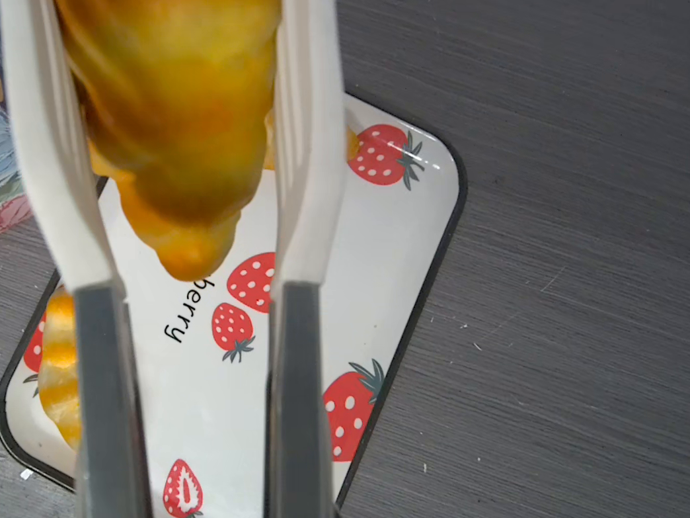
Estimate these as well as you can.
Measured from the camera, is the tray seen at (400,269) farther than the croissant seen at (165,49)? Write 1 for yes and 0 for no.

1

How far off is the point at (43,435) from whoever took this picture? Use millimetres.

Roughly 287 millimetres.

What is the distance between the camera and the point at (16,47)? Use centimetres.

Roughly 5.8 centimetres.

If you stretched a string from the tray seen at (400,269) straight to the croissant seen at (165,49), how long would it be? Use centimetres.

Roughly 31.9 centimetres.

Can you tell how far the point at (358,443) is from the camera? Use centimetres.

Roughly 35.2 centimetres.

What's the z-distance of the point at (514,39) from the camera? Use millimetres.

Roughly 439 millimetres.

